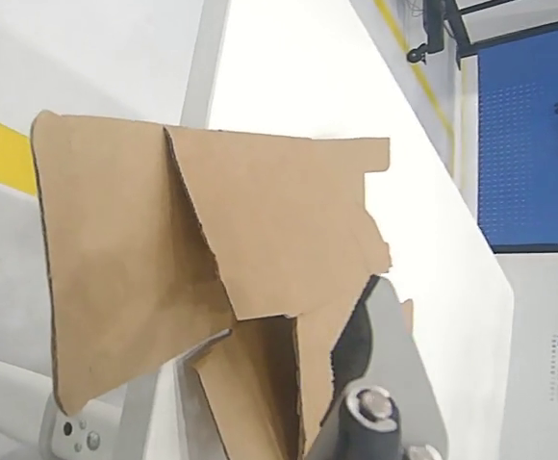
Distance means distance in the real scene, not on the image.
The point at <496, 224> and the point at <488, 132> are 68cm apart.
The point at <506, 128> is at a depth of 369cm.
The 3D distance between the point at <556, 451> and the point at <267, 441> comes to 333cm.
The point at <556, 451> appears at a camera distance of 292cm.
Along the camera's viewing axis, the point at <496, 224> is 353cm out.
